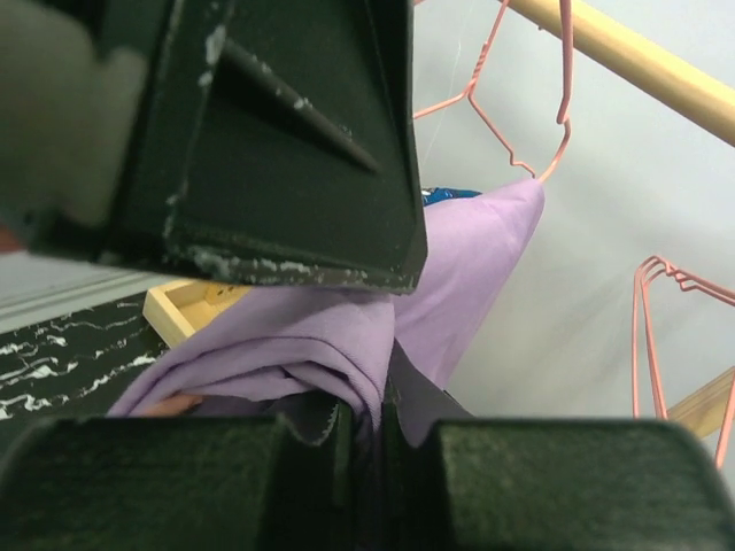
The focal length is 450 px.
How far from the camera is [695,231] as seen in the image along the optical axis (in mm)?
541

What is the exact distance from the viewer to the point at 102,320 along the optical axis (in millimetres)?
610

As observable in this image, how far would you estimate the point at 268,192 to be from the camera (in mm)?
65

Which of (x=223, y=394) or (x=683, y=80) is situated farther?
(x=683, y=80)

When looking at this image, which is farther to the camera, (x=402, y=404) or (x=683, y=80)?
(x=683, y=80)

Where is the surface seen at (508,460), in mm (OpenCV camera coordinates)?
(10, 13, 32)

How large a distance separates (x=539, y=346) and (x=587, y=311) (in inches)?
3.71

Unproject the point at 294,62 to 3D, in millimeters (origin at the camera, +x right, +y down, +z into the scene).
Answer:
(-10, -29, 60)

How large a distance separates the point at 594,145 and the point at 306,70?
614 millimetres

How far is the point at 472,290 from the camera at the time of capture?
20.1cm

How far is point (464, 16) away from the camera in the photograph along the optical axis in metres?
0.63

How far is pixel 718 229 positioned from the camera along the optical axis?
52.9cm

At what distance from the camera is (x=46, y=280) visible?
614 mm

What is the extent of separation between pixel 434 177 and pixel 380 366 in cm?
65.2

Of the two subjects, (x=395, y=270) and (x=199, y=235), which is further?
(x=395, y=270)

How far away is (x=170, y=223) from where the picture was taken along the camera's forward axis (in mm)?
46

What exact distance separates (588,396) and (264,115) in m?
0.73

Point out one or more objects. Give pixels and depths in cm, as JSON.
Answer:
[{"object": "lilac trousers", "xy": [299, 344], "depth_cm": 9.9}]
